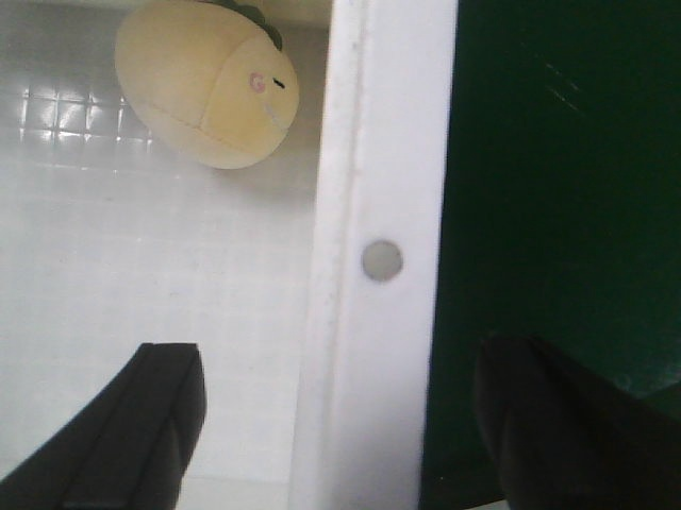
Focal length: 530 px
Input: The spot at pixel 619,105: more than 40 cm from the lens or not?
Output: no
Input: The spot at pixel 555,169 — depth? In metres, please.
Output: 0.310 m
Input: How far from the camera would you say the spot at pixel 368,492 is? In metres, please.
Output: 0.092 m
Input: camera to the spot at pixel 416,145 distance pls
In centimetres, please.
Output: 9.9 cm
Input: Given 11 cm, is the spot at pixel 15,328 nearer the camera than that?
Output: no
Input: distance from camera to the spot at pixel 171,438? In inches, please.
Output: 3.5 in
